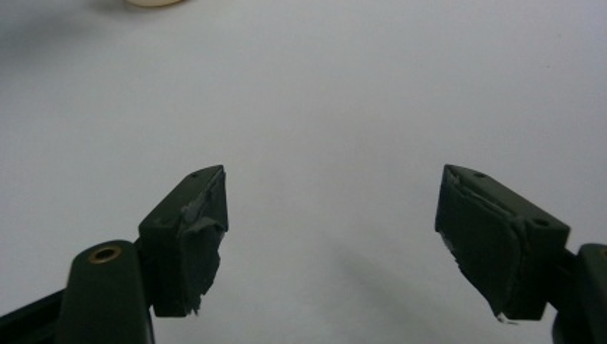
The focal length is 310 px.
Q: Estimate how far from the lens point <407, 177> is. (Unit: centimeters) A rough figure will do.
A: 17 cm.
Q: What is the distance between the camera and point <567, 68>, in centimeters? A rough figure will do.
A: 20 cm.
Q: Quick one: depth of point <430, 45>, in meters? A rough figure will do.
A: 0.23 m.
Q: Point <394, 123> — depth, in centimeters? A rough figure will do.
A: 19 cm.
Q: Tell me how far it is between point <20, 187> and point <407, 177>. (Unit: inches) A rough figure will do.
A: 9 in.
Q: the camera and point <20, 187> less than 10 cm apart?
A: No.
